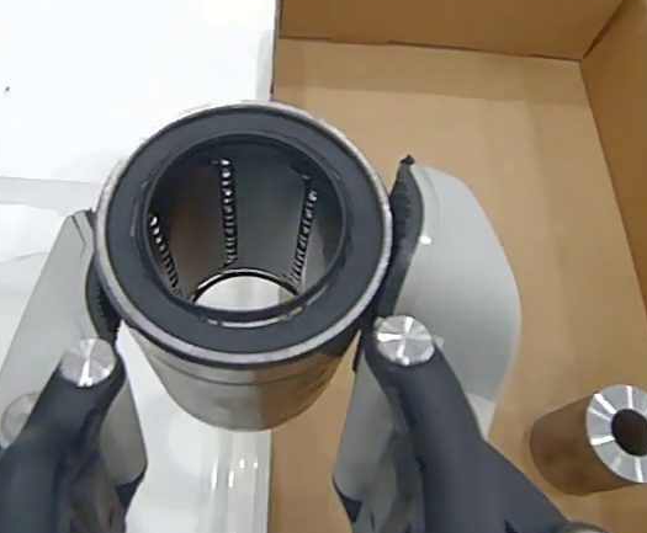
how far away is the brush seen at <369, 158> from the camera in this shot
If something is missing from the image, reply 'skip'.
skip
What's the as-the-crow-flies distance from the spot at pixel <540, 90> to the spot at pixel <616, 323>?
Roughly 0.153 m in a straight line.
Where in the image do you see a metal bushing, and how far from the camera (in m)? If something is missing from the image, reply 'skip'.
<608, 441>, 0.241 m
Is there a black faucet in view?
No.
